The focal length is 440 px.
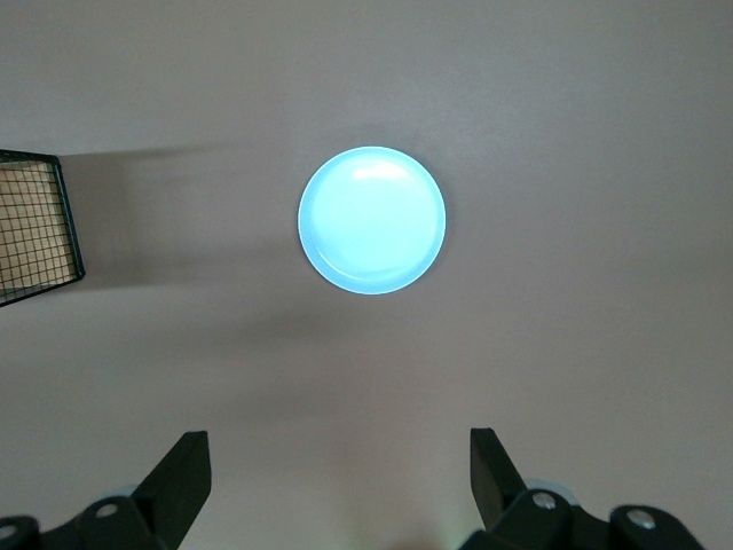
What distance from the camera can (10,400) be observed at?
61.8 centimetres

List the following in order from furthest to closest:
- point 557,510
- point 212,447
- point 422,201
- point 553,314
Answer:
point 212,447 → point 553,314 → point 422,201 → point 557,510

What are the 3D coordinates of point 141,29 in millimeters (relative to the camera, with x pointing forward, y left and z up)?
(516, 268, 291)

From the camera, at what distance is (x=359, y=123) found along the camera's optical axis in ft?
1.773

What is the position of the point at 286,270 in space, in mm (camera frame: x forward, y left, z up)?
(580, 108, 8)

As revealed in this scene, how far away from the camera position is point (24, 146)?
54.3 centimetres

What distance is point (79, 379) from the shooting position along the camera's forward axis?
61.2 cm

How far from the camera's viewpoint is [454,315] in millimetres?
594

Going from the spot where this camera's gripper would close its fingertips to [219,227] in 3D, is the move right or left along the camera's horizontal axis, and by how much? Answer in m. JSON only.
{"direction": "left", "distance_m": 0.181}

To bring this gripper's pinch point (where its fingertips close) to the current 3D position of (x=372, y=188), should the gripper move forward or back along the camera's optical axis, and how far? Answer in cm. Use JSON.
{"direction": "forward", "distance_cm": 39.1}

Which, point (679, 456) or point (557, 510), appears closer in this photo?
point (557, 510)

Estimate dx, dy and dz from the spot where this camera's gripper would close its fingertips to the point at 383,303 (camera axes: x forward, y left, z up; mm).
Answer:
(426, -29, 25)

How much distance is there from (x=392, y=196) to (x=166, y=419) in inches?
17.49

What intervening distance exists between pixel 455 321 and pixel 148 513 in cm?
51.3

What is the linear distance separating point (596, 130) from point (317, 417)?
0.525 metres

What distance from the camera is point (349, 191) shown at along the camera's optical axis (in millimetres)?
556

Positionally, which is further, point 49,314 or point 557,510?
point 49,314

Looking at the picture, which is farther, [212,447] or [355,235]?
[212,447]

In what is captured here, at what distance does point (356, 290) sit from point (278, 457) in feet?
0.914

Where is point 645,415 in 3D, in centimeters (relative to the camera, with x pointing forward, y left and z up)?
(62.7, -39.4, -19.8)

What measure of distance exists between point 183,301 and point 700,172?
0.685 m

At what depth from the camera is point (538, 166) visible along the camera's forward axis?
0.552 metres

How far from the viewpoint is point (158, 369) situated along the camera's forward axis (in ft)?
1.997

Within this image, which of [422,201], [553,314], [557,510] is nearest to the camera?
[557,510]

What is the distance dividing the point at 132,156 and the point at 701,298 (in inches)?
30.06

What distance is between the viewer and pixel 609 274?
582mm

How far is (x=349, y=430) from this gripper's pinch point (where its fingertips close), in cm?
49.3
